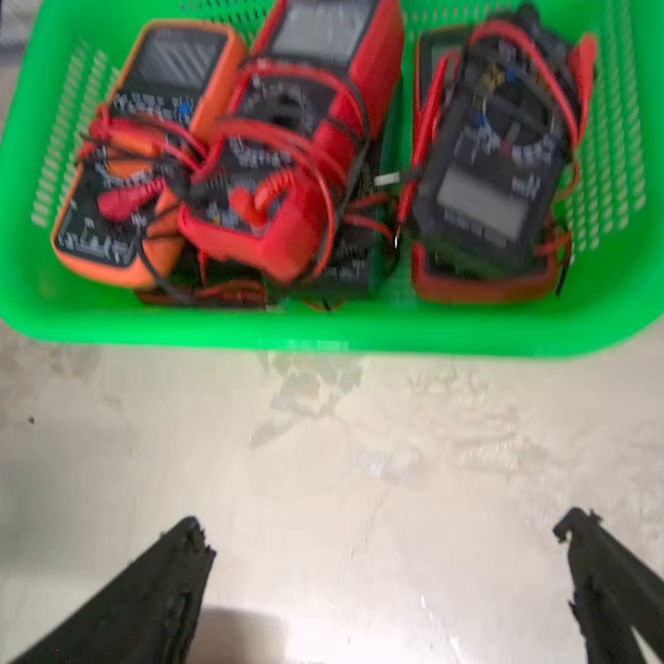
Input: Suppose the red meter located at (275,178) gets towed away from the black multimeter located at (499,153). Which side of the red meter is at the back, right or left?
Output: Right
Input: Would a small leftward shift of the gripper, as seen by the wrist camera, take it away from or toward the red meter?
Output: Toward
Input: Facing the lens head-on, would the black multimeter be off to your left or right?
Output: Left
